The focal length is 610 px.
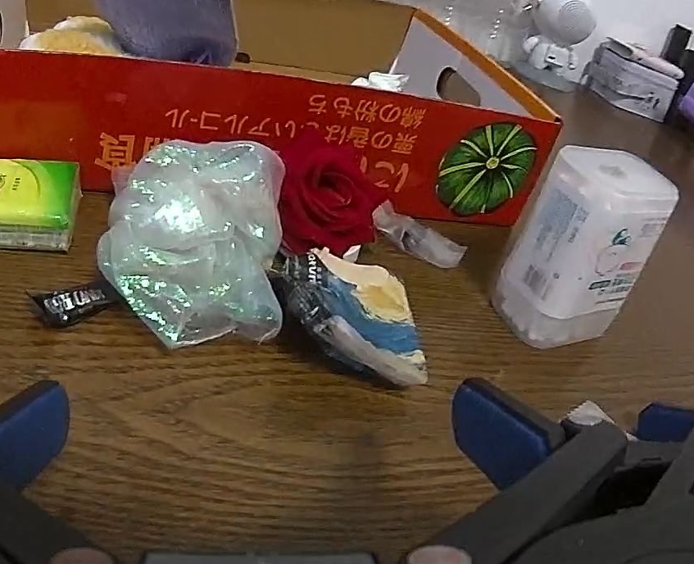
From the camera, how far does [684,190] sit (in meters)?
0.54

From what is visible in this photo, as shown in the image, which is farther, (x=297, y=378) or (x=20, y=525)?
(x=297, y=378)

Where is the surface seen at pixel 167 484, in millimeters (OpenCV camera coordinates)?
(-52, 61, 169)

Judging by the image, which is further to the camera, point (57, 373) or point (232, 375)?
point (232, 375)

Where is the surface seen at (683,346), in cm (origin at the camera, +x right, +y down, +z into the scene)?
(19.2, 3.9, 30.9)

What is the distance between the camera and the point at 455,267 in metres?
0.31

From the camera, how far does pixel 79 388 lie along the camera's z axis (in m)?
0.19

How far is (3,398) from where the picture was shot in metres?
0.17

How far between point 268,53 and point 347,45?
67mm

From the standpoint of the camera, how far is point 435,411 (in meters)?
0.23

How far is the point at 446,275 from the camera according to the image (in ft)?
0.98

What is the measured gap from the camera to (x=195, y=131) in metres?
0.26

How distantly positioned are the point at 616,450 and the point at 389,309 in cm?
15.4

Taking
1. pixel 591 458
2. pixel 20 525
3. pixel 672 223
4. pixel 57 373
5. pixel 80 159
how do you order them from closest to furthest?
pixel 20 525, pixel 591 458, pixel 57 373, pixel 80 159, pixel 672 223

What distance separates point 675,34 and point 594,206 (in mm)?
724

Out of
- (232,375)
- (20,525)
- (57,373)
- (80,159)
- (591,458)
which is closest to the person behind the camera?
(20,525)

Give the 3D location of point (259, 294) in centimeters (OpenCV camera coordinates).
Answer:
(-3.0, 0.4, 21.1)

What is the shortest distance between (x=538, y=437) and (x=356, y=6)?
0.43 meters

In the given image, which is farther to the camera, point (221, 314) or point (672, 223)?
point (672, 223)

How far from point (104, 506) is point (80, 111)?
0.17 m

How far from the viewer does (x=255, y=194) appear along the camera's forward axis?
0.677ft

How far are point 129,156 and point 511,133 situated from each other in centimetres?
19.4

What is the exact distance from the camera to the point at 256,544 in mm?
163
